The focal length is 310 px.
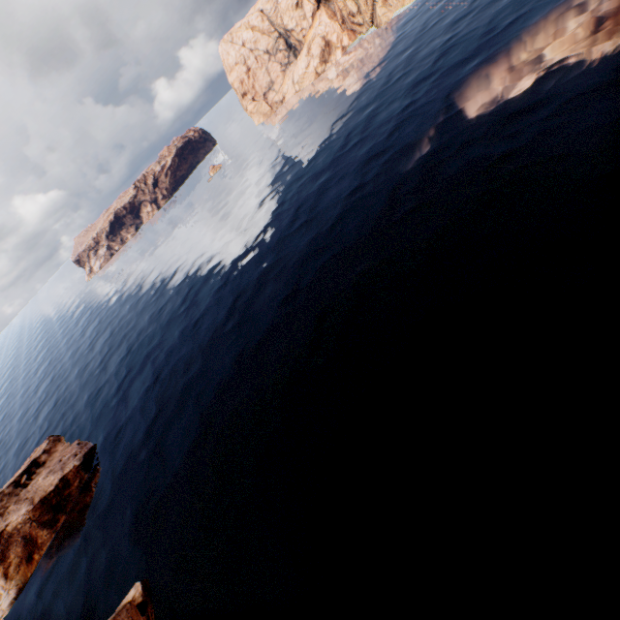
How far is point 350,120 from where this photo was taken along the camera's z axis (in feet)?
216

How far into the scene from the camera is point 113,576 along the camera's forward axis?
3111 centimetres

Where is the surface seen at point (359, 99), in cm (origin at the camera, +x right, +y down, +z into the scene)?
(1124, -4745, 6981)

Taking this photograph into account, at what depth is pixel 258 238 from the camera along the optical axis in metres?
58.7

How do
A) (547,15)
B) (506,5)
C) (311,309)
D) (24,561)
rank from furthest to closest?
(506,5) > (547,15) > (24,561) > (311,309)

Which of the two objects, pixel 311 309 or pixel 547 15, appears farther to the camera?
pixel 547 15

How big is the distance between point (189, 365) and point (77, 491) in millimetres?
23474

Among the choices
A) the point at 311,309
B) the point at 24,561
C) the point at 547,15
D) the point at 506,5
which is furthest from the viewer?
the point at 506,5

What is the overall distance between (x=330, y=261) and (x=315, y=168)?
102ft

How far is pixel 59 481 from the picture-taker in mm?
44156

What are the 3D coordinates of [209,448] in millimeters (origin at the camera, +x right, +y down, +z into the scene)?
(-10835, 14918, 33500)

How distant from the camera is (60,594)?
3438 cm

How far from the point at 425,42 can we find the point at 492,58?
28792mm

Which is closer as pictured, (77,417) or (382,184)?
(382,184)

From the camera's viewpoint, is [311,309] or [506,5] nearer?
[311,309]

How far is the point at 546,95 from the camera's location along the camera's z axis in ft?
111

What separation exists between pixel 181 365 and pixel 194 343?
3.91 metres

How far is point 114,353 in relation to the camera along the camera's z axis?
7031 cm

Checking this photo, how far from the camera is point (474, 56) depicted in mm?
48875

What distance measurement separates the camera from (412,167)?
136 feet

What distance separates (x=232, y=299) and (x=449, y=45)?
201ft

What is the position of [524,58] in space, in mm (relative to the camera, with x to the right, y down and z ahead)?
(27817, -32590, 40188)

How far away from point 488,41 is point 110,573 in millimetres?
86355
